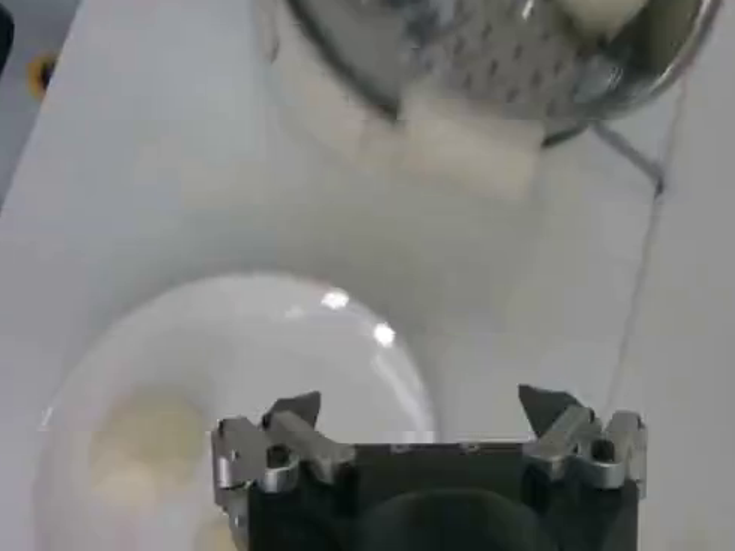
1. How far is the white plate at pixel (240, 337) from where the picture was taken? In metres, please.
That's 0.415m.
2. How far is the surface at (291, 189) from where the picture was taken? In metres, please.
That's 0.440m.
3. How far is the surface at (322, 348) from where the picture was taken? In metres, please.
That's 0.432m.
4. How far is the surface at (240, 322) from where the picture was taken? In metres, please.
That's 0.413m.
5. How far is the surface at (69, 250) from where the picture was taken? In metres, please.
That's 0.393m.
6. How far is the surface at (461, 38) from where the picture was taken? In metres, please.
That's 0.328m.
